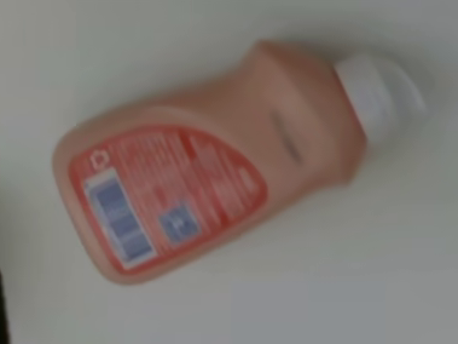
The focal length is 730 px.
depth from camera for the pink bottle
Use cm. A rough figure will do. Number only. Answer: 23
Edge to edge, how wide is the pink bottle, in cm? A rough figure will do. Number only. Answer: 5
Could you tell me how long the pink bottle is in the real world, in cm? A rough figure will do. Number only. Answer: 12
